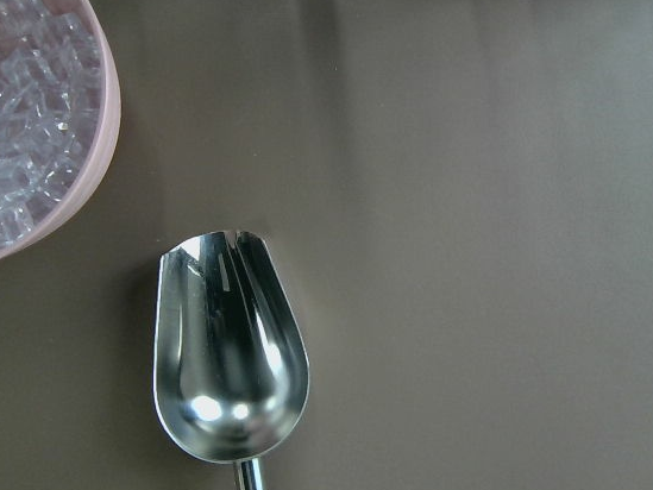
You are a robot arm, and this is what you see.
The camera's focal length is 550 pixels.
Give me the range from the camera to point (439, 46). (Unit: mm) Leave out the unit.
390
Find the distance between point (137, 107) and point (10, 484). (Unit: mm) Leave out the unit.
274
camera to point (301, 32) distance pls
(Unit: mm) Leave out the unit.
390
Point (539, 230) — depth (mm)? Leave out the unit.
389
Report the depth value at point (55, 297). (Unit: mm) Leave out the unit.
387
